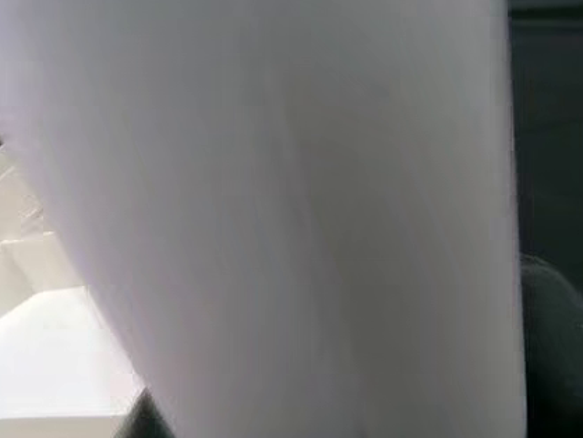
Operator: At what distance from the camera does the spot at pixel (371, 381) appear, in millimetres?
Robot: Around 61 mm.
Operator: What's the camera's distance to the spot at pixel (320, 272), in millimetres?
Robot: Around 57 mm.
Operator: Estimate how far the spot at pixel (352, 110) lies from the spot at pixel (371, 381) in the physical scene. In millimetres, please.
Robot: Around 29 mm.
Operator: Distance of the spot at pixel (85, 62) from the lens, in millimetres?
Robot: Around 52 mm.
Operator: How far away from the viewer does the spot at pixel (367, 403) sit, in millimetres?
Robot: Around 62 mm.
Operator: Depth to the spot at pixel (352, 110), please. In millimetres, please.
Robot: Around 54 mm.
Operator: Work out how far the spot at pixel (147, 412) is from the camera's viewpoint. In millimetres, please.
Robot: Around 67 mm.
